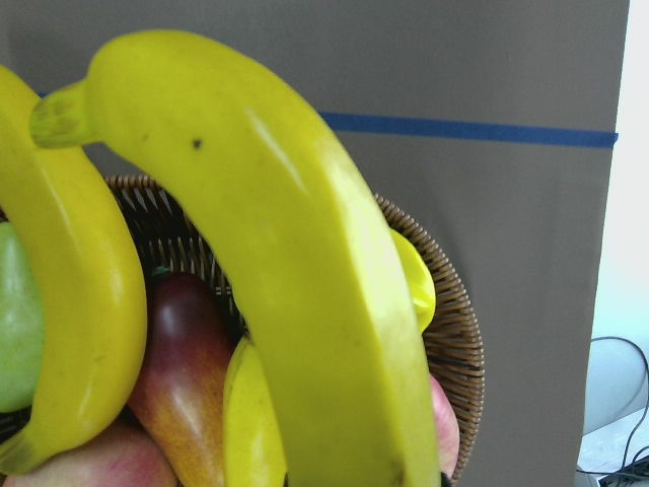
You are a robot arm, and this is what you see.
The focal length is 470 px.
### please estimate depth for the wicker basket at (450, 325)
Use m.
0.263m, roughly.

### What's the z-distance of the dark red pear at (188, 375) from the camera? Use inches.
Estimated at 8.6in.

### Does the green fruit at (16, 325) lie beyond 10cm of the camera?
Yes

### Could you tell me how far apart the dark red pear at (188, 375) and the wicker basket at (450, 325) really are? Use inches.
Best guess: 5.6in.

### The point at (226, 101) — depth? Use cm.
9.4cm, roughly.

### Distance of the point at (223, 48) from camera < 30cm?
Yes

